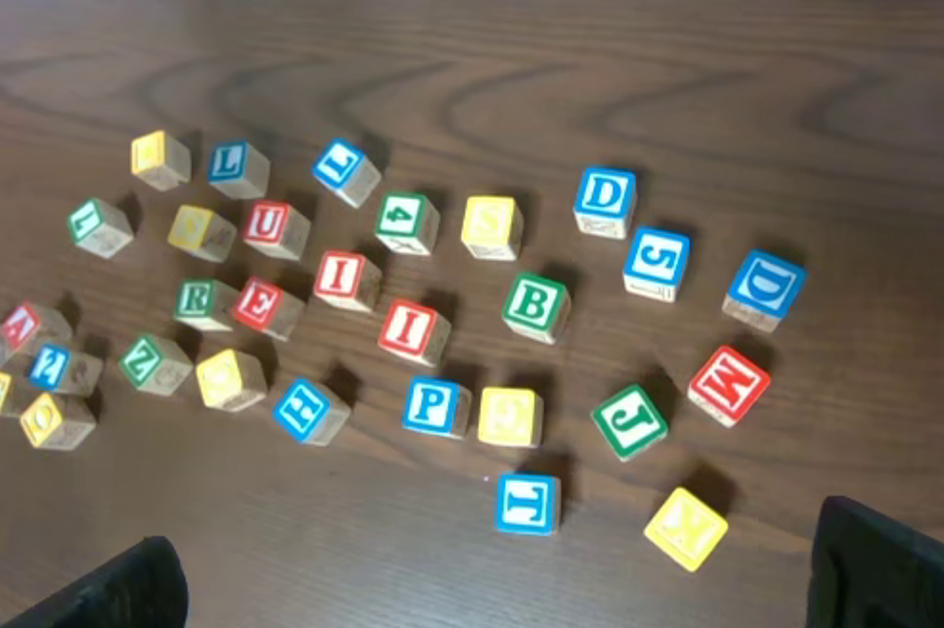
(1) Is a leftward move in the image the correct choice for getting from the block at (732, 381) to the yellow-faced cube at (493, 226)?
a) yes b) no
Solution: a) yes
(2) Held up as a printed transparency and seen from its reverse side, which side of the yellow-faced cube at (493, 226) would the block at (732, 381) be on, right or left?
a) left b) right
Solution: a) left
